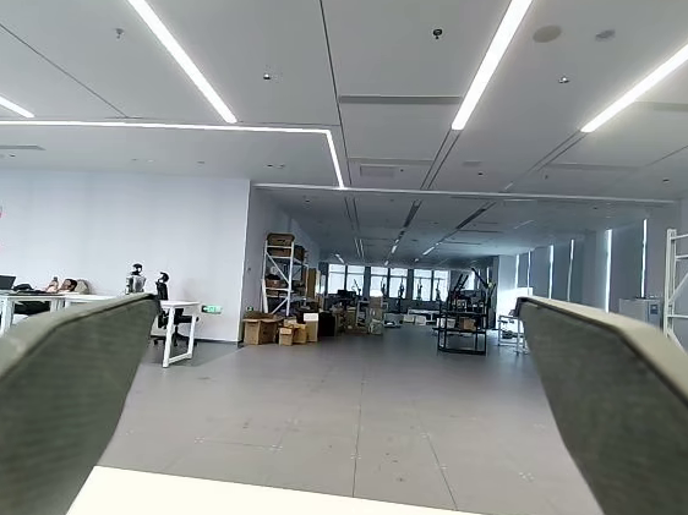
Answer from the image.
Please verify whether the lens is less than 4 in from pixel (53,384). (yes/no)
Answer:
yes
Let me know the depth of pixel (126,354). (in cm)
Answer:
Estimated at 7.9 cm.
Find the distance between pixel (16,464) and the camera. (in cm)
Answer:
Its depth is about 5.3 cm.
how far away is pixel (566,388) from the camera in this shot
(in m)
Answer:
0.073 m, roughly.
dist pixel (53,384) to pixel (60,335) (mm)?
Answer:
Straight line: 8 mm.
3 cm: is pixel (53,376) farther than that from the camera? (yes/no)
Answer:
yes
